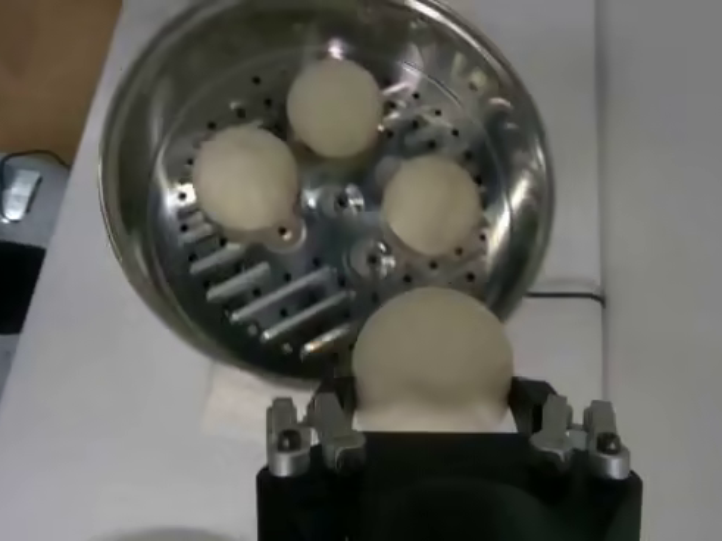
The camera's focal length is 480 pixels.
Guess how far the spot at pixel (585, 163) is from the lens. Answer: 586 millimetres
Guess how far the bun @ (433, 360) is from the lens. Answer: 214 millimetres
Guess how far the spot at pixel (203, 363) is from the lens. Answer: 491 millimetres
